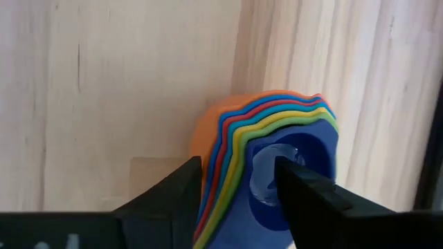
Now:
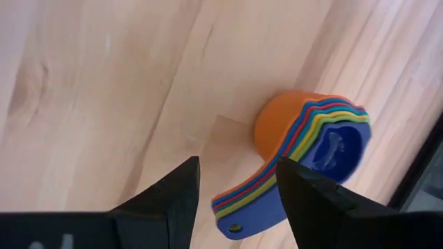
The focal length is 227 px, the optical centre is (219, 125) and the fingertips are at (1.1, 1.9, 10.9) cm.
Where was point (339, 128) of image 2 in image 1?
[278, 141]
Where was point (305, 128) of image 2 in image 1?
[227, 154]
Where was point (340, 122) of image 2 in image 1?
[278, 130]
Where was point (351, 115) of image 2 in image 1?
[297, 115]
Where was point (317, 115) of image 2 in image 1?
[237, 131]
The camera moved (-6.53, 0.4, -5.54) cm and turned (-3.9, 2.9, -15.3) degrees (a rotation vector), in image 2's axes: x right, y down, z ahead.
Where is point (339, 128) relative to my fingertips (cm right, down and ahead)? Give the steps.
Match in image 1: (278, 141)
Lens distortion: small
Without the rotation = (278, 141) rotated by (3.9, -2.9, 15.3) degrees = (262, 139)
Disparity in x = 262 − 339 = -77 px
Pixels from centre = 262 − 219 = 43 px
Depth = (focal length × move right − pixels from centre × move ahead) ÷ disparity = (227 × (-6.53) − 43 × (-5.54)) ÷ (-77) = (-1482.31 − (-238.22)) ÷ (-77) = -1244.09 ÷ (-77) = 16.2 cm
Right of the camera = (x − centre x) × depth ÷ focal length = (339 − 219) × 16.2 ÷ 227 = 8.6 cm
Down from the camera = (y − centre y) × depth ÷ focal length = (128 − 125) × 16.2 ÷ 227 = 0.2 cm
Offset = (right, down, depth) − fingertips = (8.6, 0.2, 16.2) − (1.1, 1.9, 10.9) = (7.5, -1.7, 5.3) cm
Would the fingertips close on that exact spot? no
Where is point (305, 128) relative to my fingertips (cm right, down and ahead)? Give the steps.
Match in image 1: (227, 154)
Lens distortion: small
Without the rotation = (227, 154) rotated by (3.9, -2.9, 15.3) degrees = (210, 138)
Disparity in x = 210 − 305 = -95 px
Pixels from centre = 210 − 219 = -9 px
Depth = (focal length × move right − pixels from centre × move ahead) ÷ disparity = (227 × (-6.53) − (-9) × (-5.54)) ÷ (-95) = (-1482.31 − 49.86) ÷ (-95) = -1532.17 ÷ (-95) = 16.1 cm
Right of the camera = (x − centre x) × depth ÷ focal length = (305 − 219) × 16.1 ÷ 227 = 6.1 cm
Down from the camera = (y − centre y) × depth ÷ focal length = (128 − 125) × 16.1 ÷ 227 = 0.2 cm
Offset = (right, down, depth) − fingertips = (6.1, 0.2, 16.1) − (1.1, 1.9, 10.9) = (5.0, -1.7, 5.2) cm
Would the fingertips close on that exact spot? no
